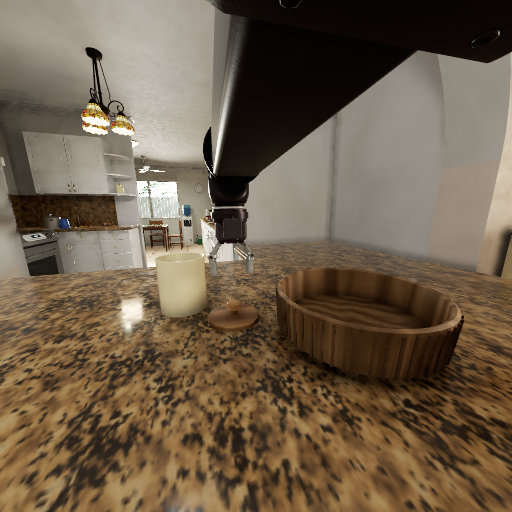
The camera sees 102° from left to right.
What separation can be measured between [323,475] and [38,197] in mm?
4557

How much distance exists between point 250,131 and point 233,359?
0.984 feet

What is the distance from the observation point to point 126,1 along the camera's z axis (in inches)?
58.28

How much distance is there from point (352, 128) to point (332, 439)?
1.510 meters

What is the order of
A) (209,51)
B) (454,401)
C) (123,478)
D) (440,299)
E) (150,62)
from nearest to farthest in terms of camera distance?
(123,478) < (454,401) < (440,299) < (209,51) < (150,62)

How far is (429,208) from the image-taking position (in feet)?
2.888

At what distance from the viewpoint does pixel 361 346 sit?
0.253 metres

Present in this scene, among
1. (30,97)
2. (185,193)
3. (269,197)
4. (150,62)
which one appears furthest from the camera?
(185,193)

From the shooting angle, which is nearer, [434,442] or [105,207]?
[434,442]

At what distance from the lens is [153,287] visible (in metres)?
0.615

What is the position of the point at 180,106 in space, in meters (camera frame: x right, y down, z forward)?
(-1.081, -2.140, 2.961)

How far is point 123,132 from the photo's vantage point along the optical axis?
226.1 centimetres

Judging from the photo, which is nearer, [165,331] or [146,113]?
[165,331]

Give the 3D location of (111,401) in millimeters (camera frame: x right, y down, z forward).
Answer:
(-171, 172, 245)

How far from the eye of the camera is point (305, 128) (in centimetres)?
12.1

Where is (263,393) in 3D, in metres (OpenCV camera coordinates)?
(0.009, 0.169, 0.254)

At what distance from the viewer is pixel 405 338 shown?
239mm

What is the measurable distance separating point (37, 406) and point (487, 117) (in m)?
1.273

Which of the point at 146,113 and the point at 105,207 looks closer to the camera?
the point at 146,113

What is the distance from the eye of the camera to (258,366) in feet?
0.978

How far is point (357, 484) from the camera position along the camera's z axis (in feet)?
0.554

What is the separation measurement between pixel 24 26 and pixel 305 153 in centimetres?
251.0

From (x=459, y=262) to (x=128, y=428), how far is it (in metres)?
1.092
